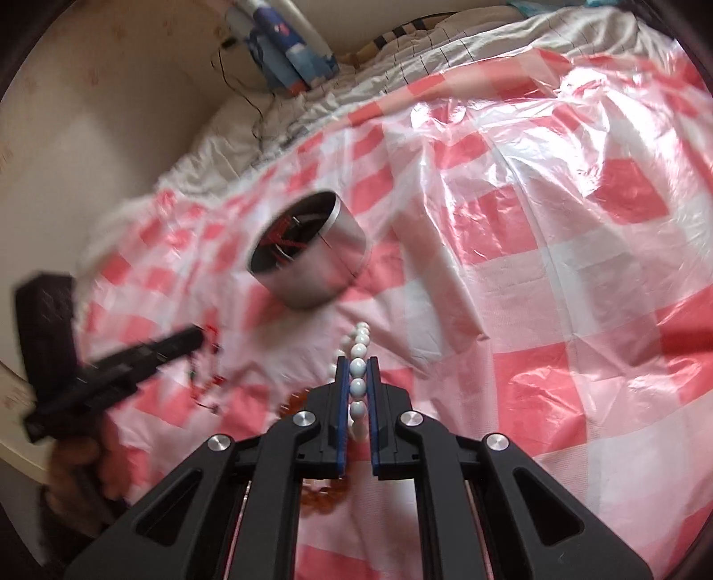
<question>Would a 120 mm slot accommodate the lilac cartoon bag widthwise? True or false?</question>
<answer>I don't see the lilac cartoon bag anywhere in the frame.</answer>
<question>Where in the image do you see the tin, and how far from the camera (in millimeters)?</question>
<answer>column 325, row 272, 199 mm</answer>
